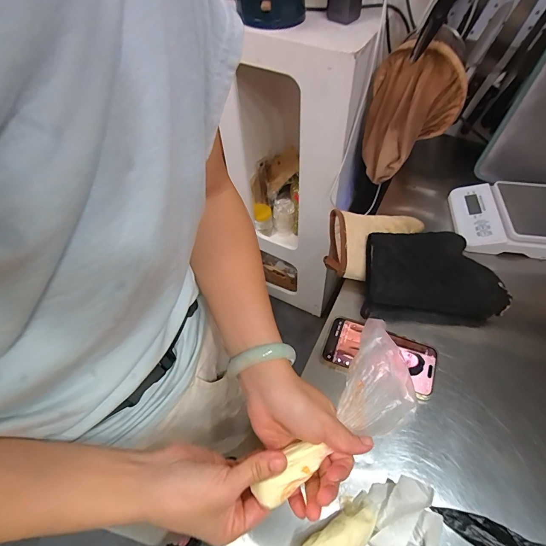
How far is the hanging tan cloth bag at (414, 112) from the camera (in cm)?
71.8
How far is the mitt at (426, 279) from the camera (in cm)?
54.6
